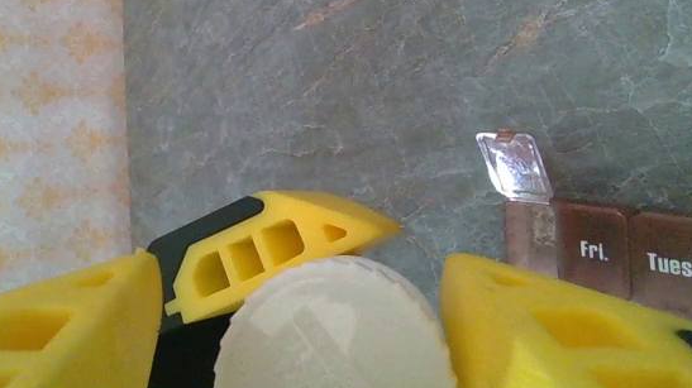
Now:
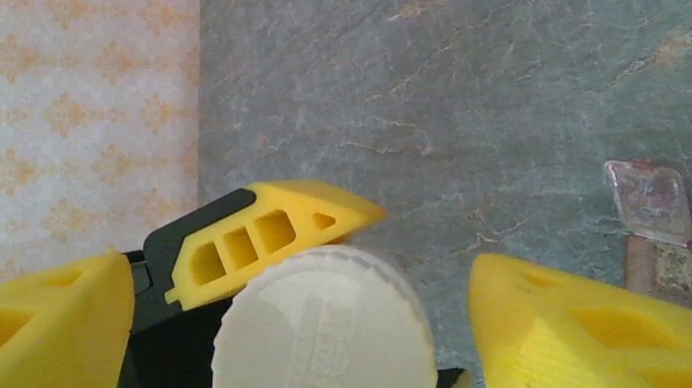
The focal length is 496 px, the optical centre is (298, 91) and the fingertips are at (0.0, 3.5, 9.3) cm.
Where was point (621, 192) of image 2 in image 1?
[493, 161]
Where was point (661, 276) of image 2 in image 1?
[537, 236]
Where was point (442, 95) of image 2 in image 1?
[347, 94]
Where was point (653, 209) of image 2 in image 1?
[519, 173]
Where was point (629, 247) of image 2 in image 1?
[507, 212]
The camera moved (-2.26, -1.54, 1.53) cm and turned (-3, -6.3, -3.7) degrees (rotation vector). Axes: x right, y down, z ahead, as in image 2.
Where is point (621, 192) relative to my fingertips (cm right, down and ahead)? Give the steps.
Match in image 1: (493, 161)
Lens distortion: small
With the camera's turn undone = (493, 161) rotated by (3, 6.3, 3.7) degrees = (553, 152)
Disparity in x = 553 - 621 = -68 px
Pixels from centre = 553 - 298 = 255 px
Depth = (focal length * move right - pixels from centre * move ahead) / disparity = (496 * (-2.26) - 255 * 1.53) / (-68) = (-1120.96 - 390.15) / (-68) = -1511.11 / (-68) = 22.2 cm
Right of the camera ~ 14.6 cm
Down from the camera ~ 4.6 cm
From the fingertips = (right, down, depth) - fingertips = (14.6, 4.6, 22.2) - (0.0, 3.5, 9.3) = (14.6, 1.1, 12.9) cm
Would closing now pinch that exact spot? no
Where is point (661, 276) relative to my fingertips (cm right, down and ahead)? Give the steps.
Match in image 1: (537, 236)
Lens distortion: small
With the camera's turn undone = (537, 236) rotated by (3, 6.3, 3.7) degrees = (594, 234)
Disparity in x = 594 - 661 = -67 px
Pixels from centre = 594 - 298 = 296 px
Depth = (focal length * move right - pixels from centre * move ahead) / disparity = (496 * (-2.26) - 296 * 1.53) / (-67) = (-1120.96 - 452.88) / (-67) = -1573.84 / (-67) = 23.5 cm
Right of the camera ~ 17.4 cm
Down from the camera ~ 8.8 cm
From the fingertips = (right, down, depth) - fingertips = (17.4, 8.8, 23.5) - (0.0, 3.5, 9.3) = (17.4, 5.3, 14.2) cm
Would closing now pinch that exact spot? no
